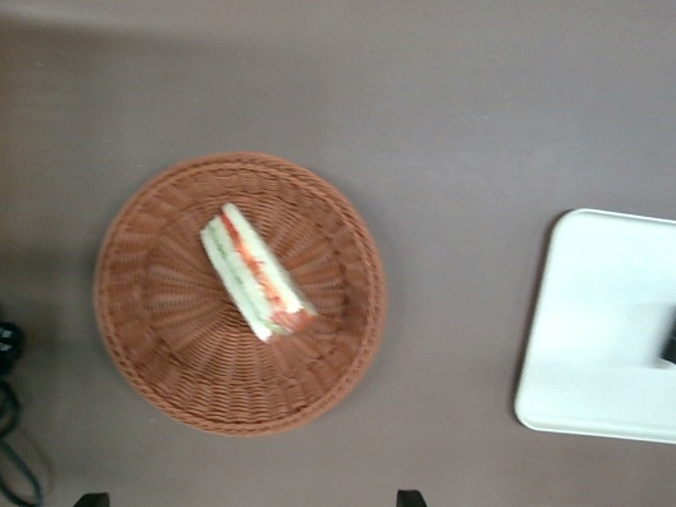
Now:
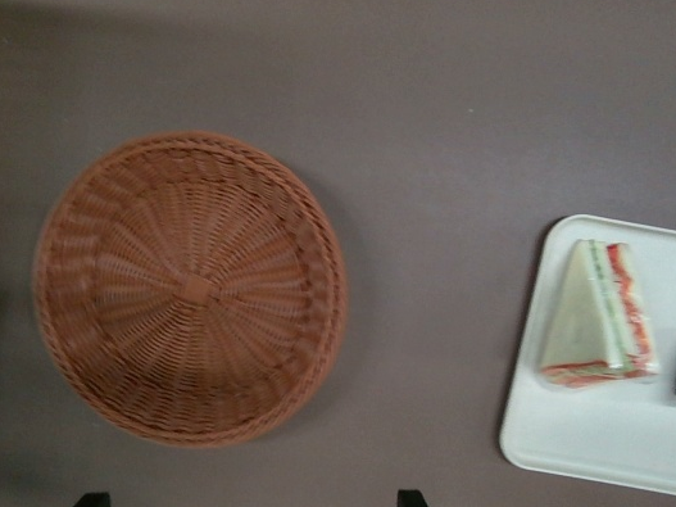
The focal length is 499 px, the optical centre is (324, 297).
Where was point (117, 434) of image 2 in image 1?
[173, 427]
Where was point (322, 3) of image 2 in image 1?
[347, 18]
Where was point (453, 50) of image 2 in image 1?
[469, 61]
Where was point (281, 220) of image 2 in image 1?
[318, 226]
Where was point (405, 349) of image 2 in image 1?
[432, 335]
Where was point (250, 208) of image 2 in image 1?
[289, 217]
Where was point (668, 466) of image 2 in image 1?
[655, 419]
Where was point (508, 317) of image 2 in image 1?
[521, 301]
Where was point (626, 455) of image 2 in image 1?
[621, 412]
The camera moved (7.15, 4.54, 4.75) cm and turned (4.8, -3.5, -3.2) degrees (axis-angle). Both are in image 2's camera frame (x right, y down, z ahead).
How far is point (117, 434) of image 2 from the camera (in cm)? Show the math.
Same point in image 1: (173, 427)
Lens distortion: small
With the camera's turn undone = (173, 427) rotated by (-4.8, 3.5, 3.2) degrees = (194, 462)
Disparity in x = 194 − 117 = 77 px
Pixels from centre = 194 − 324 = -130 px
Depth = (focal length × move right − pixels from centre × move ahead) / disparity = (499 × 7.15 − (-130) × 4.75) / 77 = (3567.85 − (-617.5)) / 77 = 4185.35 / 77 = 54.4 cm
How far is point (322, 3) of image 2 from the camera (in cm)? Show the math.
Same point in image 1: (347, 18)
Lens distortion: small
With the camera's turn undone = (347, 18) rotated by (-4.8, 3.5, 3.2) degrees = (390, 72)
Disparity in y = 72 − 3 = 69 px
Pixels from centre = 72 − 297 = -225 px
Depth = (focal length × move down − pixels from centre × move ahead) / disparity = (499 × 4.54 − (-225) × 4.75) / 69 = (2265.46 − (-1068.75)) / 69 = 3334.21 / 69 = 48.3 cm
